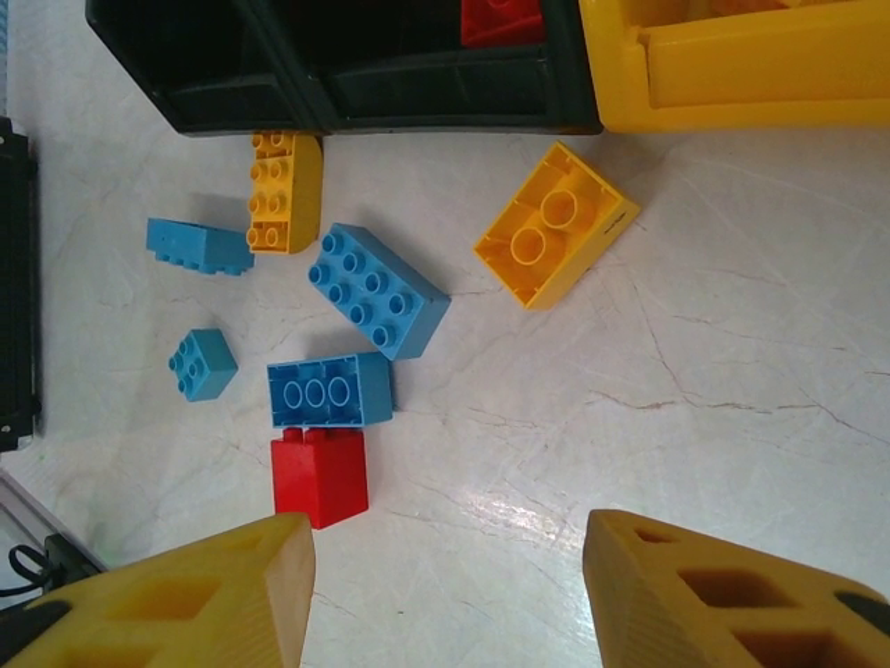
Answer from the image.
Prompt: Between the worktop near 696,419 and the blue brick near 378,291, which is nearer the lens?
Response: Pretty sure it's the worktop.

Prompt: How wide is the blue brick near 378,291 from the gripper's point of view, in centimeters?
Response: I'd put it at 3.5 cm.

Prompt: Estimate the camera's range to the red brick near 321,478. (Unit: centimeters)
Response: It's about 24.4 cm away.

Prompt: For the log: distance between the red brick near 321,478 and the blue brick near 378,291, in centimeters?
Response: Close to 8.8 cm.

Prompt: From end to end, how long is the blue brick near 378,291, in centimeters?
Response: Probably 6.3 cm.

